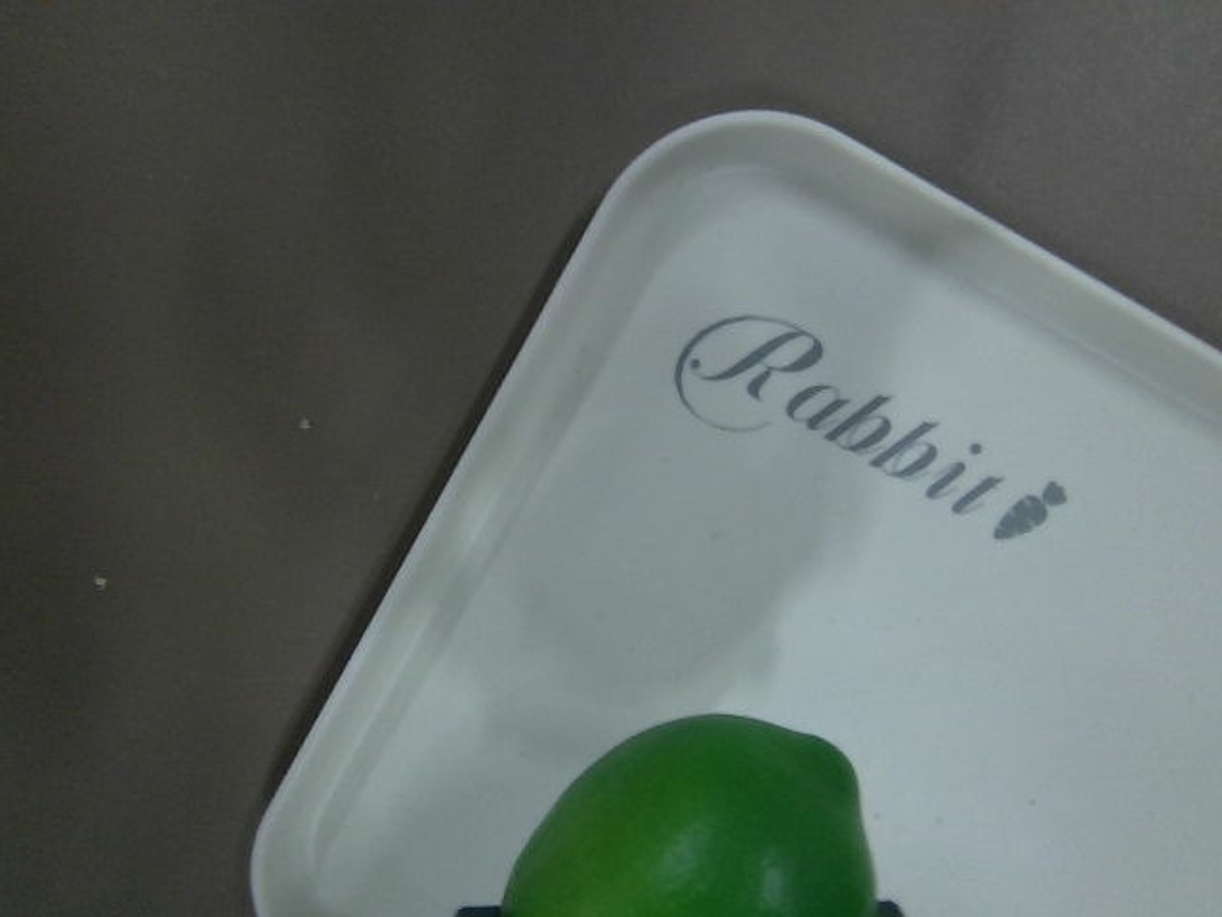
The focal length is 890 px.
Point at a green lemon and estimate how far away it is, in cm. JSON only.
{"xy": [690, 828], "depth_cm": 12.9}
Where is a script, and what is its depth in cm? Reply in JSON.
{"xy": [862, 436], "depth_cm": 19.7}
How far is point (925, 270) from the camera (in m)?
0.192
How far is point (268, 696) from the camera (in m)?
0.215
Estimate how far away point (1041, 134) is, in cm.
18.8
